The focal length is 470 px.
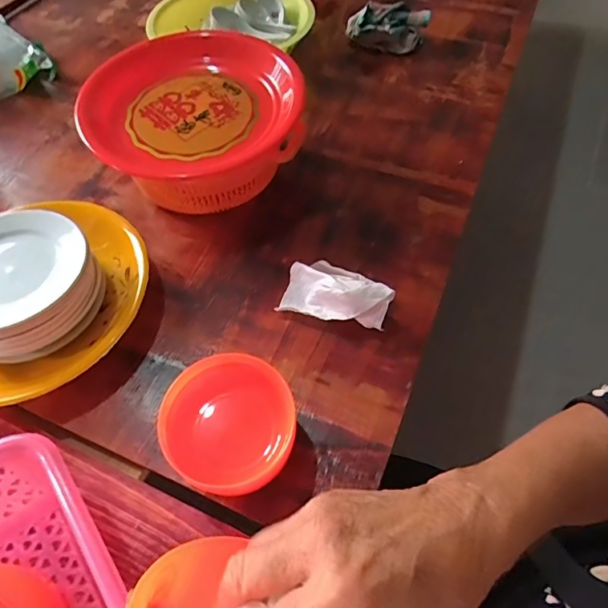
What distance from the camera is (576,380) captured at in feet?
4.43

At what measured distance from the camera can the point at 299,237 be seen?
53.8 centimetres

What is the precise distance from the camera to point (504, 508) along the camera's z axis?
21.1cm

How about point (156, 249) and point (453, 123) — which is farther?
point (453, 123)

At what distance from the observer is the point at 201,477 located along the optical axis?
1.196 feet

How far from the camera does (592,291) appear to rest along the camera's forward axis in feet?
4.53

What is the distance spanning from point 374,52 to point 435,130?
201 millimetres

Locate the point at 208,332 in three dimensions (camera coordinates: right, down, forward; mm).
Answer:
(-98, 29, 485)

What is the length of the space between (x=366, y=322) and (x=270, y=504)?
18.8 cm

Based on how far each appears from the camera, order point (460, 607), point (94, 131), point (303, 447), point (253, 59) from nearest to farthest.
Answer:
point (460, 607) < point (303, 447) < point (94, 131) < point (253, 59)

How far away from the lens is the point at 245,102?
1.850 feet

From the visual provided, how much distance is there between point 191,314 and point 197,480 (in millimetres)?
186

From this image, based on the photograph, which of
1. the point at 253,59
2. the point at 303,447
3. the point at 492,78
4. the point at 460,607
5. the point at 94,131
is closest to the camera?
the point at 460,607

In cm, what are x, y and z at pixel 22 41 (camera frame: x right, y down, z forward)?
(-44.4, -41.5, 73.9)

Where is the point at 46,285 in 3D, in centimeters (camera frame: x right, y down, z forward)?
(-24.0, -1.7, 44.1)

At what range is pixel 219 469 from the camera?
368mm

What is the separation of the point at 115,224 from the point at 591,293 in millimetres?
1345

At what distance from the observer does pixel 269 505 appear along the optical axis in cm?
39.3

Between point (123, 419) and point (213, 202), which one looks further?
point (213, 202)

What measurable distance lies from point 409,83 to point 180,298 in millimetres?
474

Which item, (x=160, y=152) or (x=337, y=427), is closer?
(x=337, y=427)

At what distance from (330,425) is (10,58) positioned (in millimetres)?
727

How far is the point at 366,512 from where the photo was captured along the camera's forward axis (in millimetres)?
210
